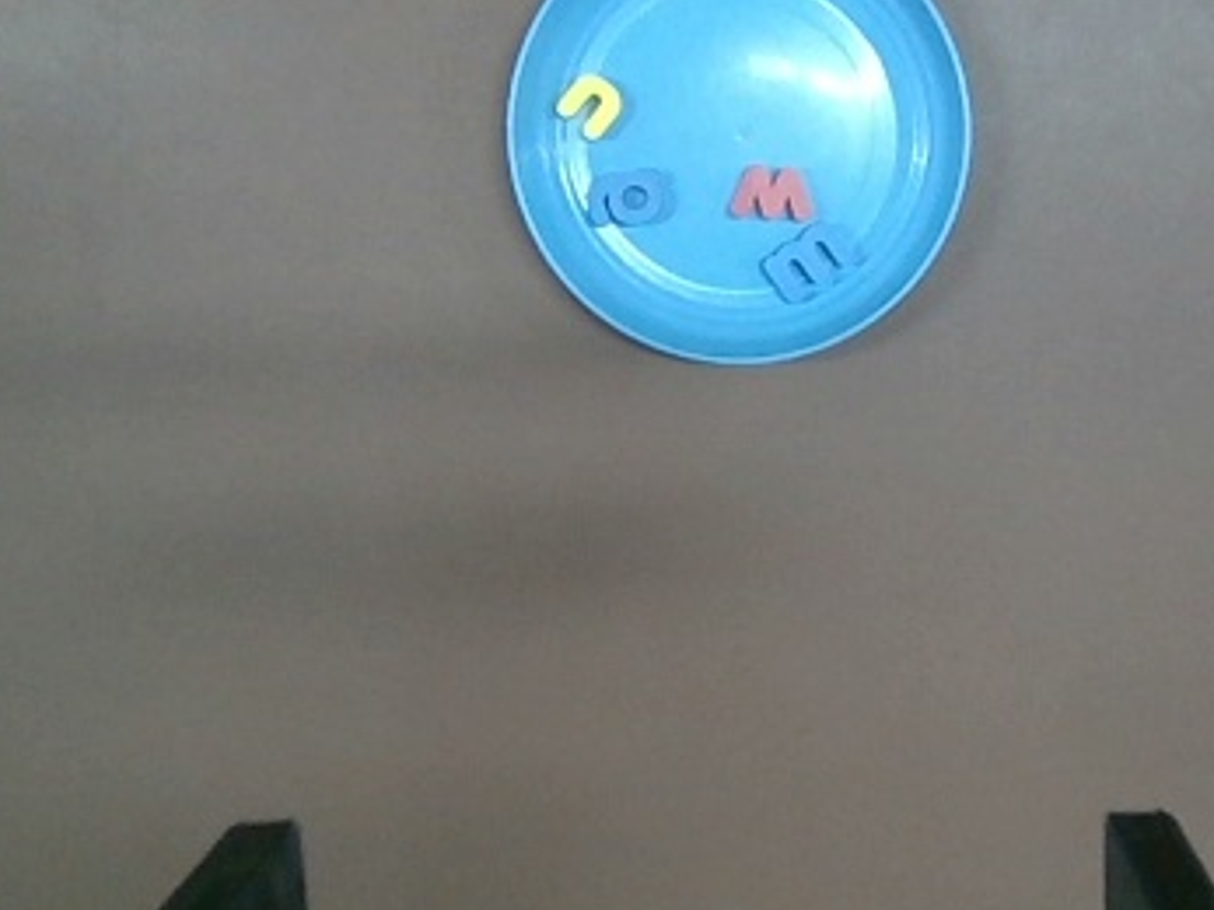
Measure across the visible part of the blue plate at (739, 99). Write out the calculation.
Physical span ≈ 19.8 cm
Edge pixels: (509, 131), (970, 131)
Apparent span = 970 - 509 = 461 px
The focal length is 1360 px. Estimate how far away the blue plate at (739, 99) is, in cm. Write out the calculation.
Depth = focal length · physical span / apparent span = 1360 · 19.8 / 461 = 58.4 cm
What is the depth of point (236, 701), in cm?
64.5
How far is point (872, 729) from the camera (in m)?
0.64
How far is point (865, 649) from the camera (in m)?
0.64
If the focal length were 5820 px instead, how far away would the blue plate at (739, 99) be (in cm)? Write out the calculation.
Depth = focal length · physical span / apparent span = 5820 · 19.8 / 461 = 250.0 cm
